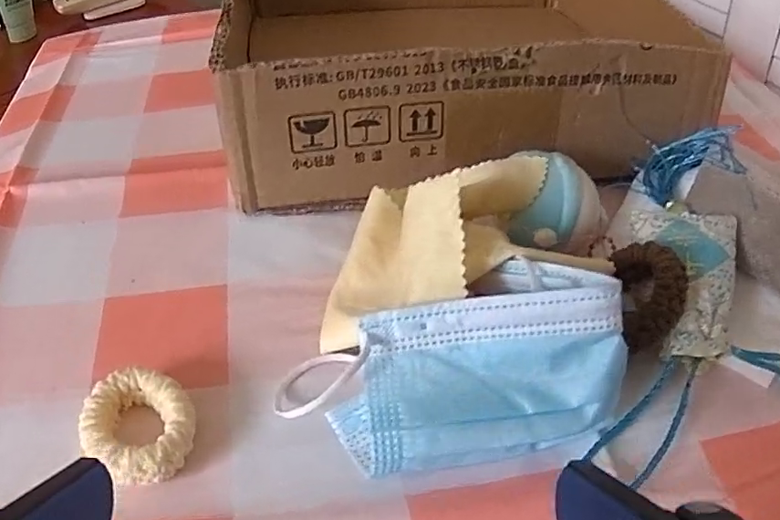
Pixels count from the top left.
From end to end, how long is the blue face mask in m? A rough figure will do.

0.10 meters

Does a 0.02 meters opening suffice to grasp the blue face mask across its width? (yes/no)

no

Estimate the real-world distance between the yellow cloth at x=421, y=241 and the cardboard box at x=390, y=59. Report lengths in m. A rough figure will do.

0.09 meters

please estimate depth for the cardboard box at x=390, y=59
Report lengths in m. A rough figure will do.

0.27 meters

